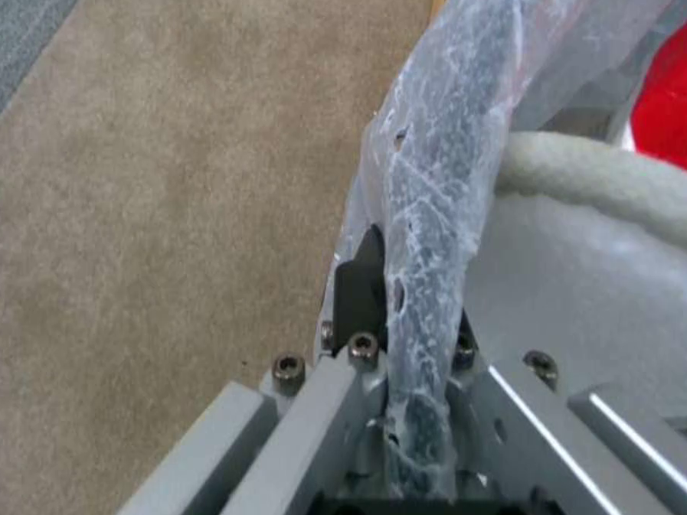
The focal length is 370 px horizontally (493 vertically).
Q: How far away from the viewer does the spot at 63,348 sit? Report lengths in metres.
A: The depth is 0.407 m.
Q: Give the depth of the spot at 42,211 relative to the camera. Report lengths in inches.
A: Maybe 18.1 in.
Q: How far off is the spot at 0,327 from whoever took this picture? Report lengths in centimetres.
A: Depth: 41.1 cm.
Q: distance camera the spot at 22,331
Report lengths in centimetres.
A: Depth: 41.0 cm.
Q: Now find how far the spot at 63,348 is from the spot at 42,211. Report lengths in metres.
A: I get 0.145 m.
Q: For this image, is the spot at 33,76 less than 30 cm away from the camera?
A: No
